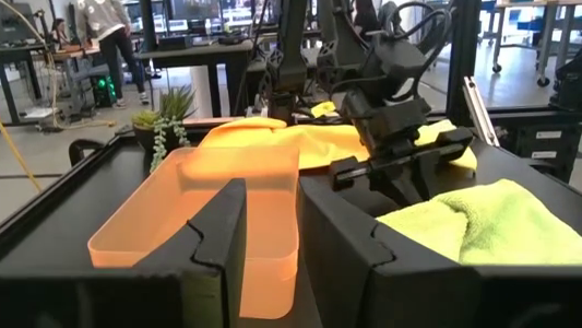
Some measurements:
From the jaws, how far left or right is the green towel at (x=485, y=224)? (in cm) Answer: Right: 23.1 cm.
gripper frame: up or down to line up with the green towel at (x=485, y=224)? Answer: Down.
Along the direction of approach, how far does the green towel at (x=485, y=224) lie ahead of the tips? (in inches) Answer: About 7.8 in.
